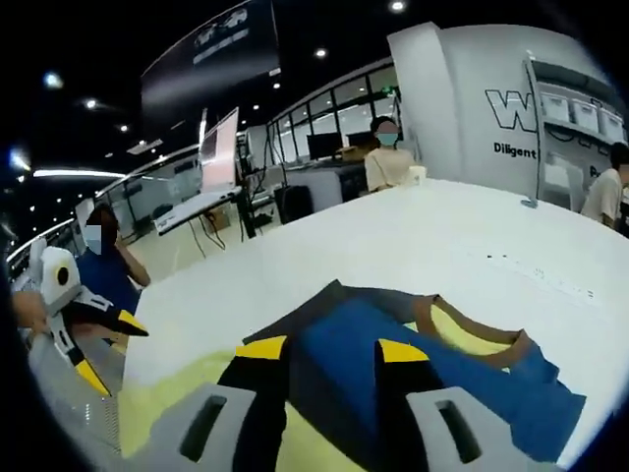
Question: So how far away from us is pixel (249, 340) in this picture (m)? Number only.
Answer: 0.206

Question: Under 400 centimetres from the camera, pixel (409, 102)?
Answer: yes

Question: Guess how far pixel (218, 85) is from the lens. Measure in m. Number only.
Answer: 2.897

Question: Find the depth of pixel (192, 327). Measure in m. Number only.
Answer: 0.247

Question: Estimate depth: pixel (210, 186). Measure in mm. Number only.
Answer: 631

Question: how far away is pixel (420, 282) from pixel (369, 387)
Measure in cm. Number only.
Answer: 16.8

